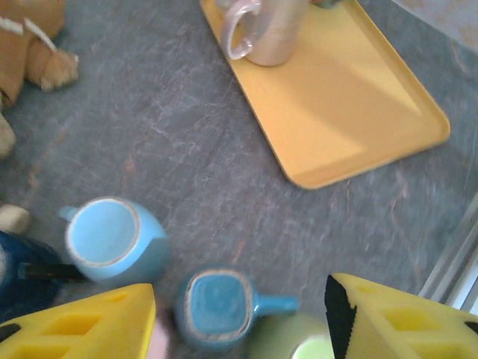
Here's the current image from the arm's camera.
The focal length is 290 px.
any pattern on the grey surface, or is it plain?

mottled, with faint veins and brownish specks

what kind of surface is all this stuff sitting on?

a dark grey, stone-look surface

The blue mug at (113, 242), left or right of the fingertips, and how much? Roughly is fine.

It comes to 10 cm left.

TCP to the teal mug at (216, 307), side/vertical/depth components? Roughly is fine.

Head 2 cm left, 11 cm down and 9 cm forward.

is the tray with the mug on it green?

No, that tray is yellow-orange.

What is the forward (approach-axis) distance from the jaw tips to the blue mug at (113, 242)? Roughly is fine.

I'd say 12 cm.

